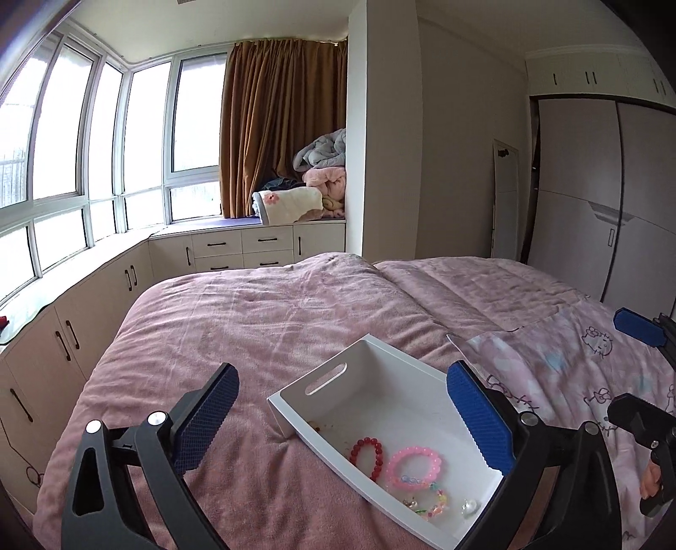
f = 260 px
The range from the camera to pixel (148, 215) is 187.9 centimeters.
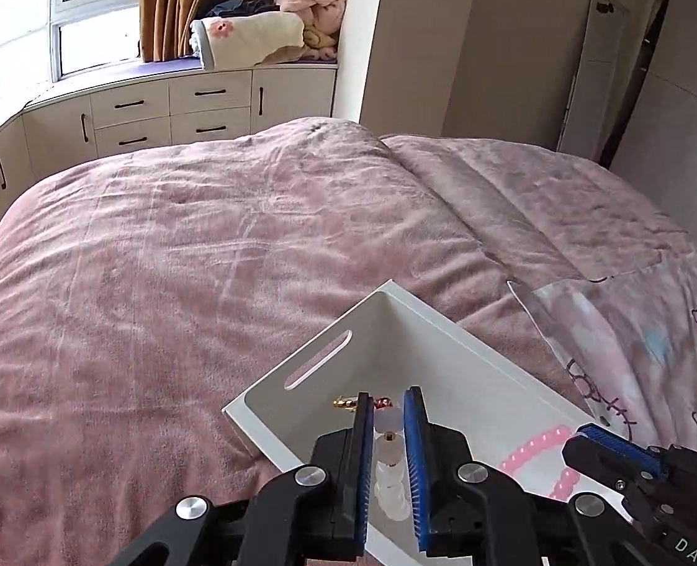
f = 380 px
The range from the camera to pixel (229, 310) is 42.8 centimeters.
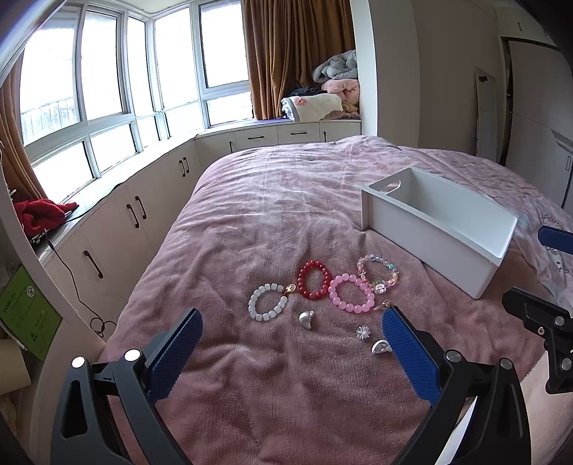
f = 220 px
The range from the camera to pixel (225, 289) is 34.2 centimeters.
